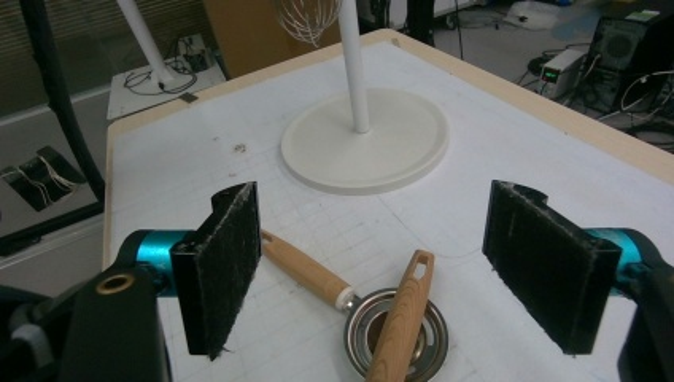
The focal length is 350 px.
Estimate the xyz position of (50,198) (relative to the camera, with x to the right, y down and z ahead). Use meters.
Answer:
(-1.297, 0.031, 1.549)

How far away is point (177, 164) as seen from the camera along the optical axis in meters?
0.461

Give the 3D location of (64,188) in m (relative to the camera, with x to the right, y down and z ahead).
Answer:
(-1.234, -0.013, 1.552)

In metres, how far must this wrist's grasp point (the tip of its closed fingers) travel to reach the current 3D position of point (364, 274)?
0.193

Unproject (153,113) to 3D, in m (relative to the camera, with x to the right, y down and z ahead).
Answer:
(-0.316, -0.134, 0.593)

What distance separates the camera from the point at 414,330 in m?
0.226

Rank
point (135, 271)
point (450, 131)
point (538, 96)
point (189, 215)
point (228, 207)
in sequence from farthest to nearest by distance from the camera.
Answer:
point (538, 96), point (450, 131), point (189, 215), point (228, 207), point (135, 271)

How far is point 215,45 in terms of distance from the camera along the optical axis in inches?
89.31

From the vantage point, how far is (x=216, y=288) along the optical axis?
0.076m

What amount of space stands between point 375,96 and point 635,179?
0.306 m

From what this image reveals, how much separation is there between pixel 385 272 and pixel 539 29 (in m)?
2.413

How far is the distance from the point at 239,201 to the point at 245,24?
1901 millimetres

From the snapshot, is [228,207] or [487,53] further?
[487,53]

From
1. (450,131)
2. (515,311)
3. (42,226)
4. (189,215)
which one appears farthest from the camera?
(42,226)

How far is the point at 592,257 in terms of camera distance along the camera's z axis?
6.4cm

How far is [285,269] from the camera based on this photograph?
299mm

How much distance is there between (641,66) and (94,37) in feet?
10.925

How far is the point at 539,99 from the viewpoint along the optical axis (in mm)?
459

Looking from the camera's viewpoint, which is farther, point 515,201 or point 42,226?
point 42,226

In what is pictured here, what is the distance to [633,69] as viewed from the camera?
127.6 centimetres

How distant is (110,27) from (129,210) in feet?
9.752

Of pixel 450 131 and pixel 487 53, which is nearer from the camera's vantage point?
pixel 450 131

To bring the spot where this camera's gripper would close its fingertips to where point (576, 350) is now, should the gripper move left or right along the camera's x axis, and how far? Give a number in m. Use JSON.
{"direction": "right", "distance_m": 0.040}

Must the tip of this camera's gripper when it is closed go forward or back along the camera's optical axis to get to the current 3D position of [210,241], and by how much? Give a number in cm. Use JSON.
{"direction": "back", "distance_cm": 3.8}

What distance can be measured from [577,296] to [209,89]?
671 millimetres

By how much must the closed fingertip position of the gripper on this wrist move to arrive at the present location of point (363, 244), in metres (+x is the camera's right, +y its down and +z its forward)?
(0.016, 0.040, 0.205)

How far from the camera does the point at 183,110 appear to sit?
57.6 cm
